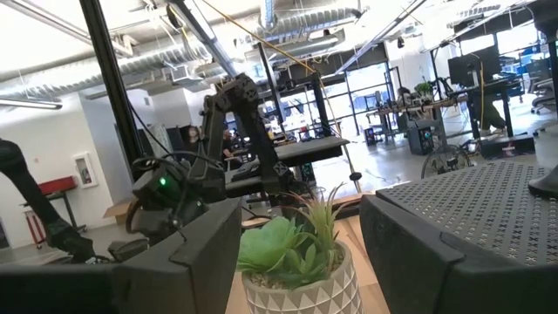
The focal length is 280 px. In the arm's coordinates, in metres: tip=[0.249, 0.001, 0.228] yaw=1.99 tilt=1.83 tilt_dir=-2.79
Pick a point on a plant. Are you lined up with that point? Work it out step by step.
Plant: pixel (296, 249)
Where the gripper would land if lowered vertically: below the picture
Offset right in the picture: about -0.010 m
Offset up in the picture: about 0.195 m
Picture right, in the arm's axes = (cos(yaw), sin(yaw)) = (cos(1.99), sin(1.99)) = (-0.407, 0.913)
Picture up, in the arm's axes = (-sin(yaw), cos(yaw)) = (-0.913, -0.407)
Move = offset right * picture right + offset up * picture up = -0.010 * (-0.407, 0.913) + 0.195 * (-0.913, -0.407) = (-0.174, -0.088) m
Goal = tip + move = (0.249, 0.001) + (-0.174, -0.088) = (0.075, -0.087) m
Distance to move = sqrt((-0.174)^2 + (-0.088)^2) = 0.195 m
Lined up (within 0.02 m)? 0.195 >= 0.02, so no
